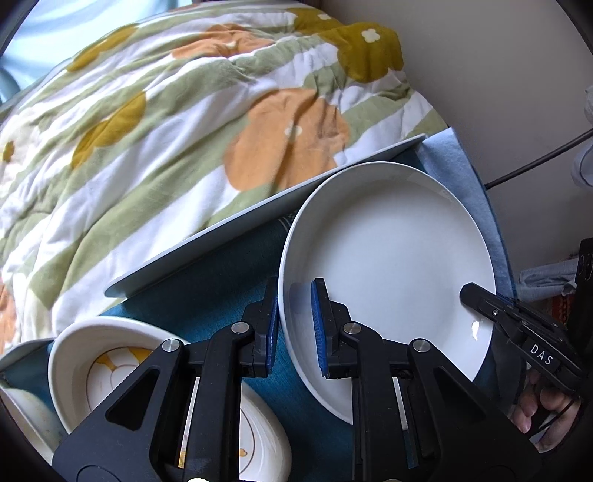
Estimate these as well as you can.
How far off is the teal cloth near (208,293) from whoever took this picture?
Approx. 12.5 cm
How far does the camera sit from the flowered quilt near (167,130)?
Approx. 31.1 cm
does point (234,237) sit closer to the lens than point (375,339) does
No
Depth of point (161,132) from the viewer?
Approx. 30.7 cm
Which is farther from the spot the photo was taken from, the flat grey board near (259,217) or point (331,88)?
Point (331,88)
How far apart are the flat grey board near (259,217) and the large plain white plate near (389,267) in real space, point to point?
Approx. 9.0 cm
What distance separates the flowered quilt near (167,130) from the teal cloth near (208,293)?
Approx. 31.6 cm
